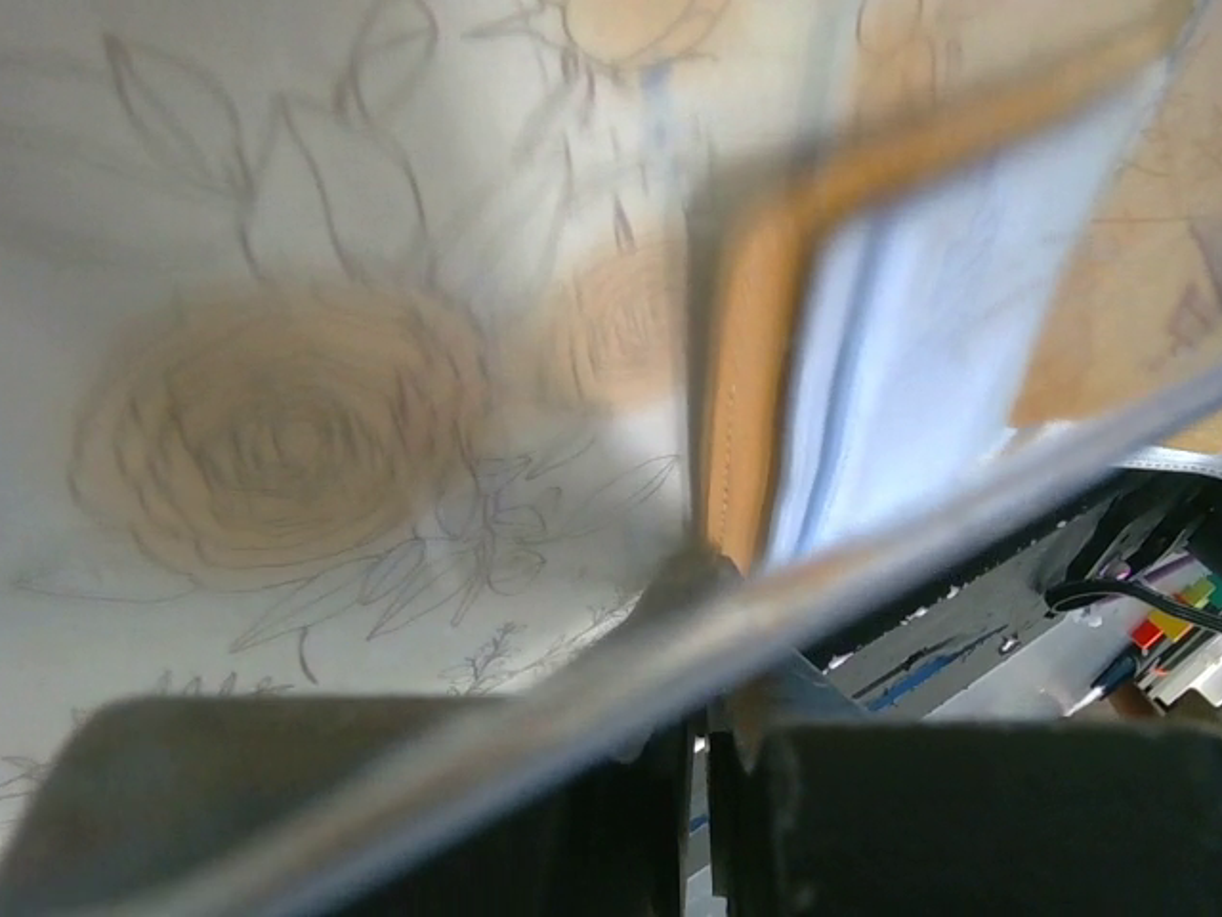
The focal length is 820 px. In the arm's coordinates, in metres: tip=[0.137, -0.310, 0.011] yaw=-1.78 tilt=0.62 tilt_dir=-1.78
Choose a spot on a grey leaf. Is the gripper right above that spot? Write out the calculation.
Grey leaf: at (172, 96)
Spot straight below the gripper: (691, 564)
Offset right in the image ≈ -0.043 m
Offset up in the image ≈ 0.098 m
Image right, in the arm's axes = (cos(yaw), sin(yaw)) = (cos(-1.78), sin(-1.78)) = (-0.208, -0.978)
Image up, in the arm's axes = (-sin(yaw), cos(yaw)) = (0.978, -0.208)
Move = offset right * image right + offset up * image up = -0.043 * (-0.208, -0.978) + 0.098 * (0.978, -0.208) = (0.105, 0.022) m
New position = tip + move = (0.137, -0.310) + (0.105, 0.022) = (0.242, -0.288) m
Distance to move = sqrt(0.105^2 + 0.022^2) = 0.107 m
Lined up (within 0.02 m)? 0.107 >= 0.02, so no
